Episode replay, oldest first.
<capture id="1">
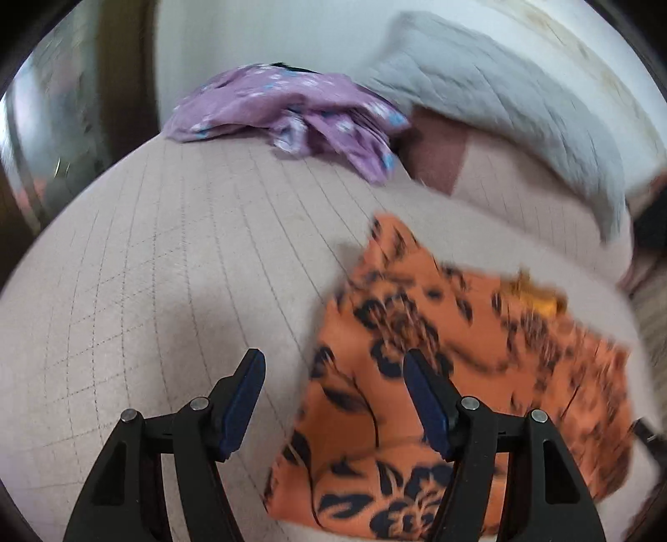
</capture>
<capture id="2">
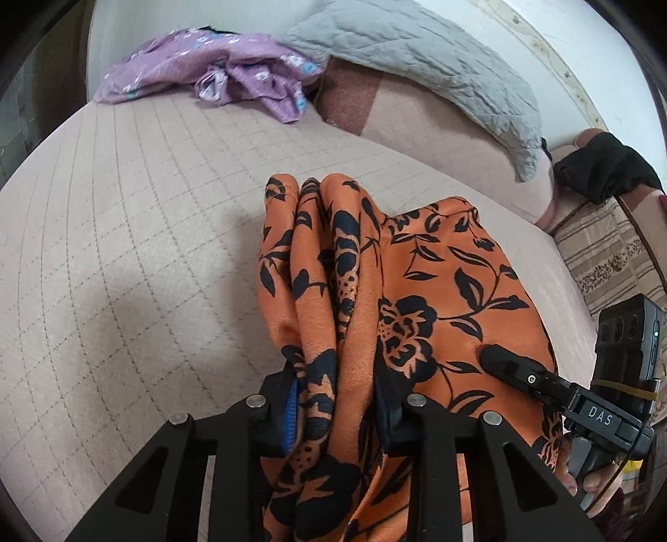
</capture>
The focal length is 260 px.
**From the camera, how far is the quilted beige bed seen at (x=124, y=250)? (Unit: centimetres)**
15.3

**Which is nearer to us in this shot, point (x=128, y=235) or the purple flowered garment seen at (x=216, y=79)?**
point (x=128, y=235)

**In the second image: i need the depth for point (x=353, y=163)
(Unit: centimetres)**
33.2

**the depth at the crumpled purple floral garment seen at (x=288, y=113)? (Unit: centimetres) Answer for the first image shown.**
31.3

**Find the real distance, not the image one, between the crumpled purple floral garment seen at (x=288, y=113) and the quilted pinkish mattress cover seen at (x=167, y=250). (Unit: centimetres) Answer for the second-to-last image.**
26.1

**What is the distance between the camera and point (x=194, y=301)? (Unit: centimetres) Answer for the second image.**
15.8

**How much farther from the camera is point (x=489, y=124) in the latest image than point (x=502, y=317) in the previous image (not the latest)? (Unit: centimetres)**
15.0

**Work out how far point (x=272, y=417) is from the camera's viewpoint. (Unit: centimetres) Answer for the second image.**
7.0

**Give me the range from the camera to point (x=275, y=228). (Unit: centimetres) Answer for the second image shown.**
12.1

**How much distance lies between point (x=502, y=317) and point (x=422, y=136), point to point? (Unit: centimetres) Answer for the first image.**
33.5

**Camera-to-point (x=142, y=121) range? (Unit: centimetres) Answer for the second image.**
23.7

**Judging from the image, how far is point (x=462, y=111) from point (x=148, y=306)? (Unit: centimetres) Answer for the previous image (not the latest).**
45.3

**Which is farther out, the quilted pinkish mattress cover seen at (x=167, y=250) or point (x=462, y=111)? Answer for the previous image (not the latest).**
point (x=462, y=111)

